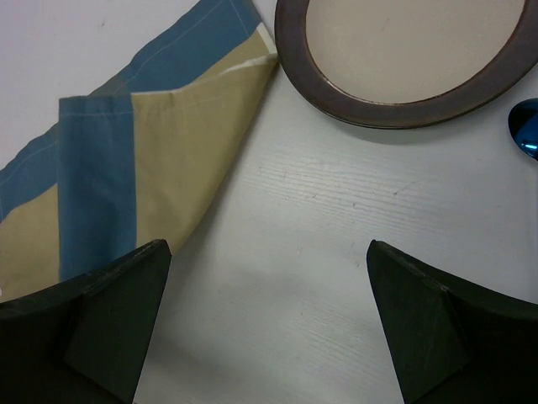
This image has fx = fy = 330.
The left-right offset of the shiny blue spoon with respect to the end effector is 0.194 m right.
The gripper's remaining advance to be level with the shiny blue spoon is 0.131 m.
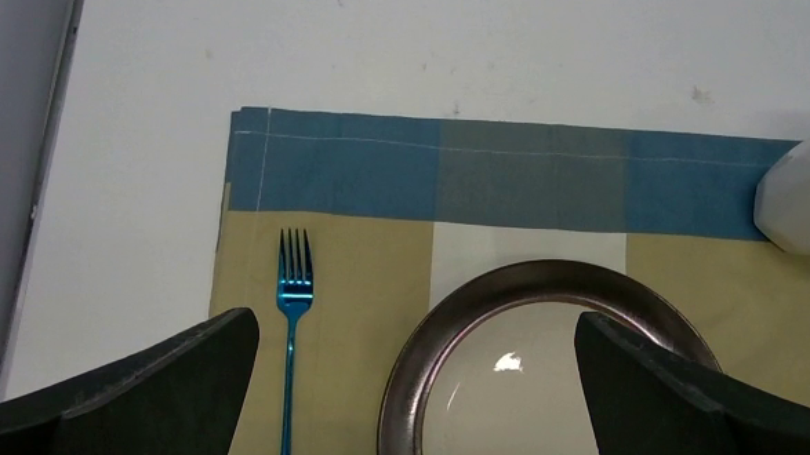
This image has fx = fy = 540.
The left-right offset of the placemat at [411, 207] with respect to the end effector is 0.012 m left.
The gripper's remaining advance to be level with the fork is 0.143 m.
